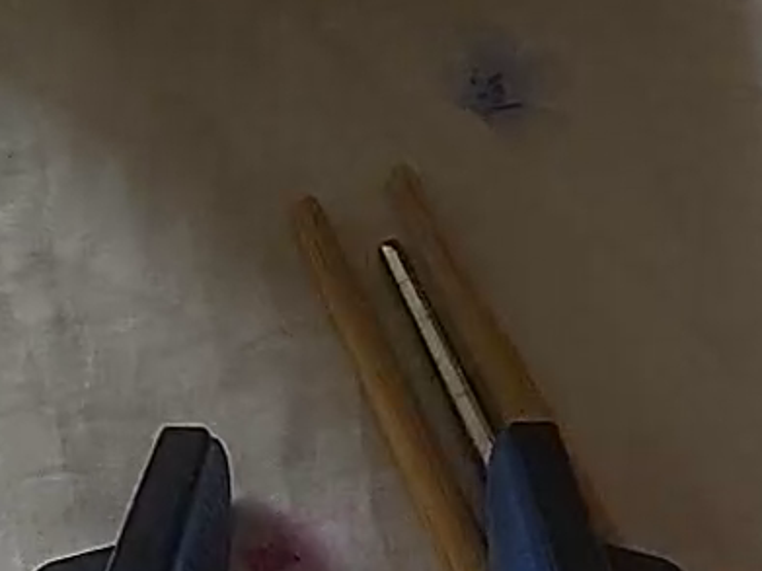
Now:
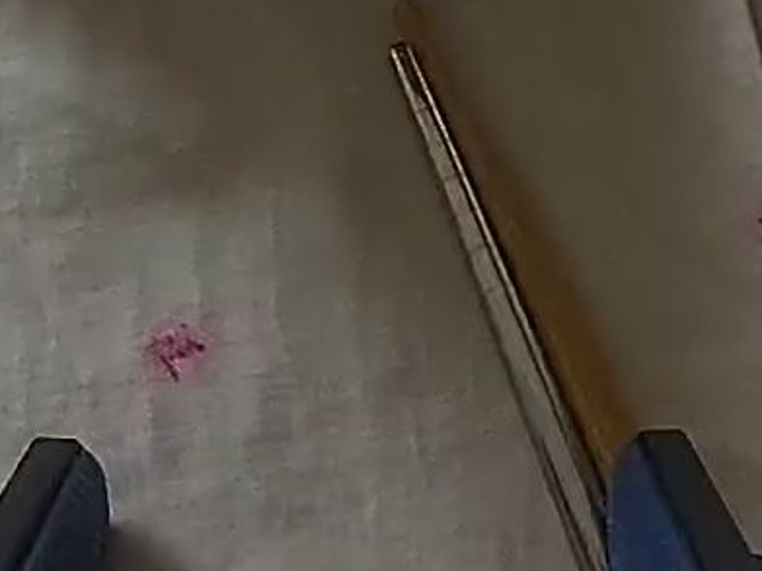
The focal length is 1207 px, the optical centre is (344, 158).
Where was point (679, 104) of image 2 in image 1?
out of view
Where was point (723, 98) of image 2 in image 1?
out of view
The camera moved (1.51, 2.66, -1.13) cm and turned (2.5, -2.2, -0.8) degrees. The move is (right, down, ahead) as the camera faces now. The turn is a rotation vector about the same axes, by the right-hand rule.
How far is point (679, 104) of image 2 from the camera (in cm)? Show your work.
Same point in image 1: out of view, so can't triangulate
Depth: about 15.6 cm
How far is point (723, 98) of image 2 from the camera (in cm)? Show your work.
Same point in image 1: out of view, so can't triangulate
Depth: about 15.8 cm
